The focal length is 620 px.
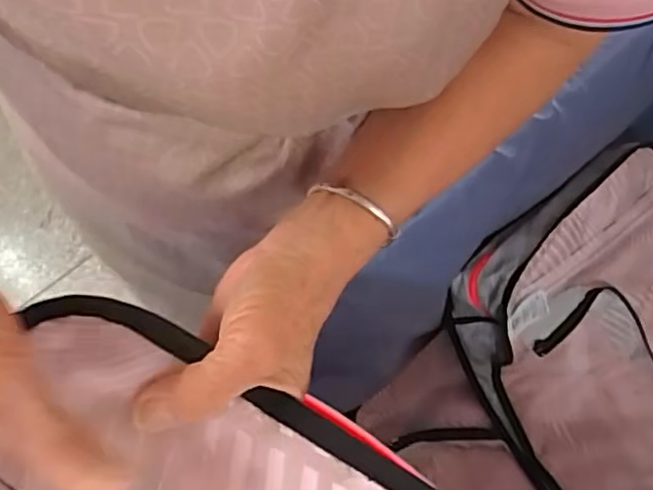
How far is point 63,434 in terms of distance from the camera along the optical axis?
22.4cm

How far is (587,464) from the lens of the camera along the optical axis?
32.57 inches

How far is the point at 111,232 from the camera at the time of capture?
53.5cm

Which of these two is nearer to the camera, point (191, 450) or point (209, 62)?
point (209, 62)

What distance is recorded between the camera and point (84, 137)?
1.230 ft

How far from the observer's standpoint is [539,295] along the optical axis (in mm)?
789

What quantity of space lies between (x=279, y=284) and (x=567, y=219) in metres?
0.59

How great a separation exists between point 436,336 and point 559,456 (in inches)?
9.12

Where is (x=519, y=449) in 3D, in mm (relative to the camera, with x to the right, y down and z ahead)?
(266, 279, 865)

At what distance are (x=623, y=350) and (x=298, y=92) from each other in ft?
2.63

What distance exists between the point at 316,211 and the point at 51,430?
155 mm

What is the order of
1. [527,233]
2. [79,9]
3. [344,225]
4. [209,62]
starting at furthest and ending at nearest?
[527,233], [344,225], [209,62], [79,9]

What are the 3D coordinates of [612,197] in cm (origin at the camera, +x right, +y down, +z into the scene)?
(37.9, -6.4, 79.5)

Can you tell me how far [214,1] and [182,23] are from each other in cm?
1.4

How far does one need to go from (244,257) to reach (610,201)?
62.5 centimetres

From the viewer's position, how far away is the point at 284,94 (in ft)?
0.85

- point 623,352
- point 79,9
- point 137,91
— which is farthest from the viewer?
point 623,352

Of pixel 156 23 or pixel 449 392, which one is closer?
pixel 156 23

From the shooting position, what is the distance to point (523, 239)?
75.6 centimetres

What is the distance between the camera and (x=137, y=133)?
0.36 metres

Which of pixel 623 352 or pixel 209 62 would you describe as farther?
pixel 623 352

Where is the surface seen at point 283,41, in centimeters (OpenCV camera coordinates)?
(-1.5, -7.4, 22.3)

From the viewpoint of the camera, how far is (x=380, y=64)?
25.1 centimetres
